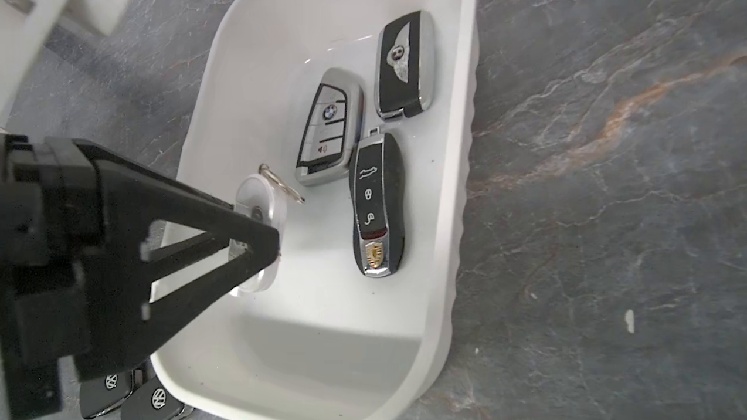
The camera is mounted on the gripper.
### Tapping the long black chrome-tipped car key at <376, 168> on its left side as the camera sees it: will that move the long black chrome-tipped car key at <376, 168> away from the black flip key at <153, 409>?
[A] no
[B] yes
B

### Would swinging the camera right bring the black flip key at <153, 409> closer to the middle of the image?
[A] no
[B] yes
A

